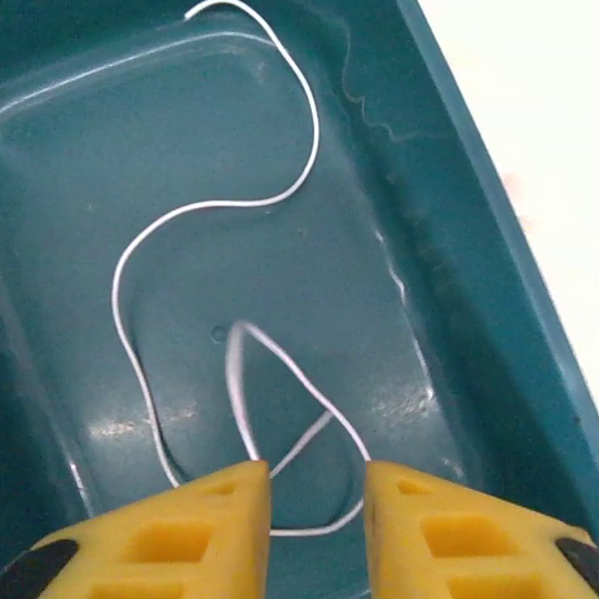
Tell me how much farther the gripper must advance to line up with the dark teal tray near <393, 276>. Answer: ~0.099 meters.
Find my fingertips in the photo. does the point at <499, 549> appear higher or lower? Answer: Lower.
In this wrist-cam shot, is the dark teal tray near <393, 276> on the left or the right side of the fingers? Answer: Right.
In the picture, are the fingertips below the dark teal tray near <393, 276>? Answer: Yes.
